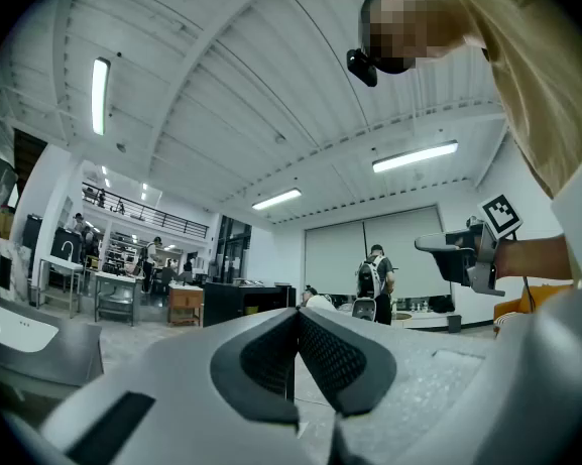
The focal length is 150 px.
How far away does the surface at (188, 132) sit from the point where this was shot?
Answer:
Roughly 1.75 m.
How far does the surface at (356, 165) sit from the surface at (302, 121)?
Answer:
roughly 1.22 m
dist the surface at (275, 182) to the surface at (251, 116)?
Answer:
Roughly 1.28 m.
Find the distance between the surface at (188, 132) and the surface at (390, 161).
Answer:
They're about 2.86 m apart.
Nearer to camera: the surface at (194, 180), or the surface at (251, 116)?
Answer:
The surface at (251, 116), it seems.
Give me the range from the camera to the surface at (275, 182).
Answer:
Roughly 2.76 m.
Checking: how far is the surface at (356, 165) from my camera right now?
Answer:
It's roughly 2.34 m from the lens.
